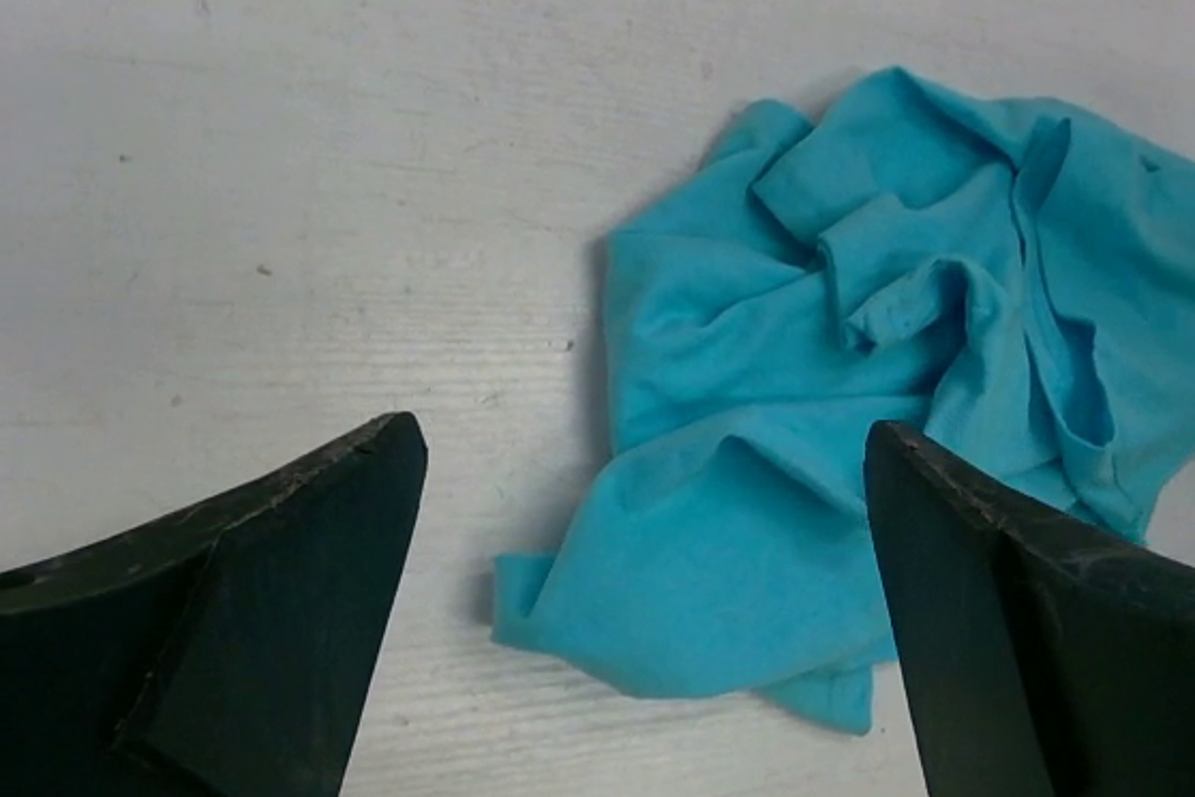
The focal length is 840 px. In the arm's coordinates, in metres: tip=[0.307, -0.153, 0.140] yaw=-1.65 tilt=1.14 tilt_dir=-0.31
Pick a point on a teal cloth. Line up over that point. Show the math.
Teal cloth: at (1121, 311)
Where the gripper would land: (477, 469)
Error right in the image ≈ 0.268 m
Error up in the image ≈ 0.072 m
Image right, in the arm's axes = (cos(yaw), sin(yaw)) = (cos(-1.65), sin(-1.65)) = (-0.079, -0.997)
Image up, in the arm's axes = (-sin(yaw), cos(yaw)) = (0.997, -0.079)
Move = error right * image right + error up * image up = 0.268 * (-0.079, -0.997) + 0.072 * (0.997, -0.079) = (0.051, -0.273) m
Target = tip + move = (0.307, -0.153) + (0.051, -0.273) = (0.358, -0.426) m
Distance to move = sqrt(0.051^2 + (-0.273)^2) = 0.278 m
Lined up to begin with (within 0.02 m)? 0.278 >= 0.02, so no
